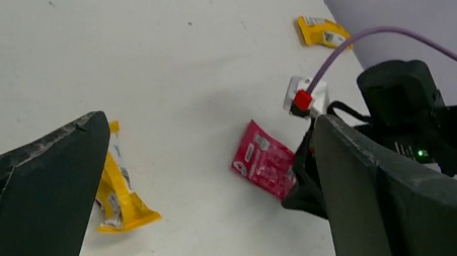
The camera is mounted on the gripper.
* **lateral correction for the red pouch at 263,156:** right 6.2 cm
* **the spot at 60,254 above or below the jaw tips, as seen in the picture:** below
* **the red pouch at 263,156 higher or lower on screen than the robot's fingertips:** lower
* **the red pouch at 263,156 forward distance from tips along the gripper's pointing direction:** 19.1 cm
